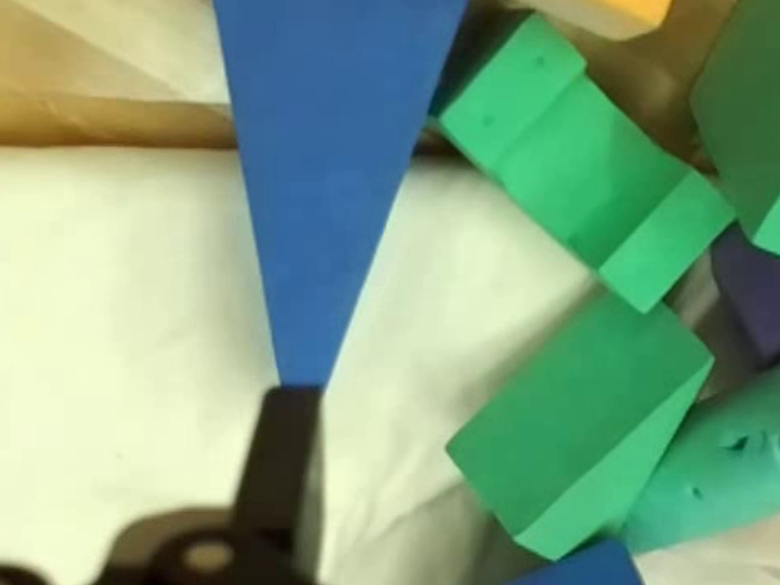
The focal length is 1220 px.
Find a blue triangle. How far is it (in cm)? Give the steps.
Position in the image: (337, 4)
Opposite edges: (230, 96), (443, 59)
Span in pixels = √((443 − 230)² + (96 − 59)²) = 216 px
Actual span ≈ 5.1 cm
Distance from the camera = focal length × actual span ÷ span in pixels = 1220 × 5.1 ÷ 216 = 28.8 cm
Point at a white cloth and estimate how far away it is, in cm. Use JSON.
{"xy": [10, 290], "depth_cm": 33.9}
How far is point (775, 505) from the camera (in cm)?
33.9
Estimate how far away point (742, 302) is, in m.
0.333
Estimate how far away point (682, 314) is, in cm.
36.0
